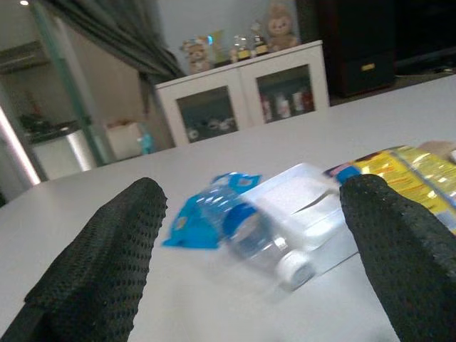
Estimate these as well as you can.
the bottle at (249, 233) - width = 51 millimetres
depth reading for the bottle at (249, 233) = 290 millimetres
